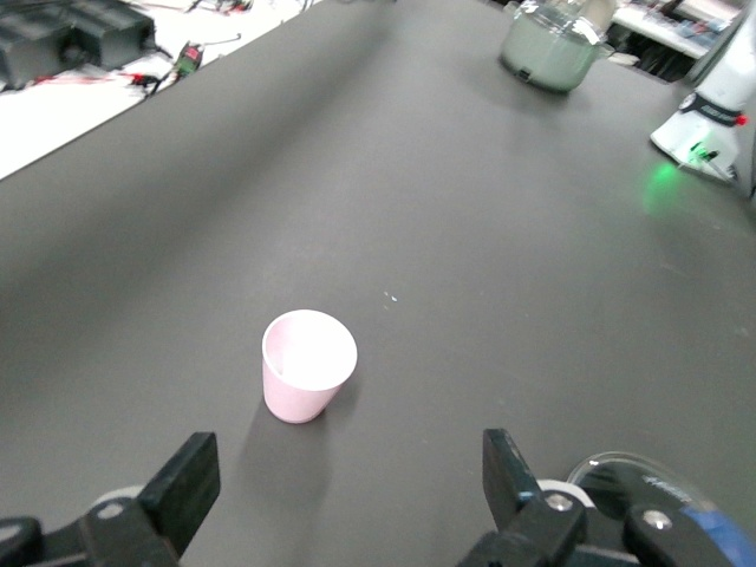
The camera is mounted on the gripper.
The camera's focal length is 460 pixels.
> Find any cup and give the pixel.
(x=308, y=367)
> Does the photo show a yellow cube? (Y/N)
N
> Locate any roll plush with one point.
I don't see any roll plush in this image.
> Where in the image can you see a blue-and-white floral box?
I don't see a blue-and-white floral box.
